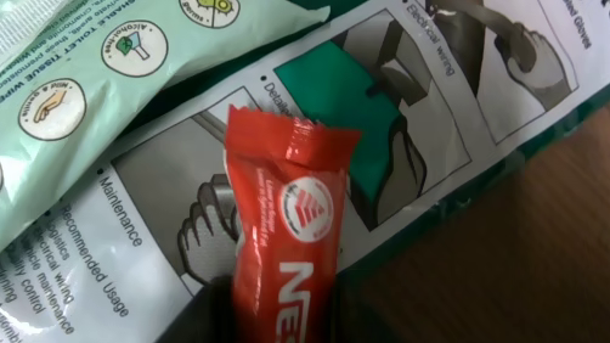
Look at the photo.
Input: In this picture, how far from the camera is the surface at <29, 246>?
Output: Roughly 0.084 metres.
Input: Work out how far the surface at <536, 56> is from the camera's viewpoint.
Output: Maybe 0.128 metres.
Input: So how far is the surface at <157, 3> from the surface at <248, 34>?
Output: Looks like 0.020 metres.
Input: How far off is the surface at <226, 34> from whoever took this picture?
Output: 0.082 metres or so.
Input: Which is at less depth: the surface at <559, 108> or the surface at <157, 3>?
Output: The surface at <157, 3>.
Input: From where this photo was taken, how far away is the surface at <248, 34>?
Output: 0.086 metres or so.
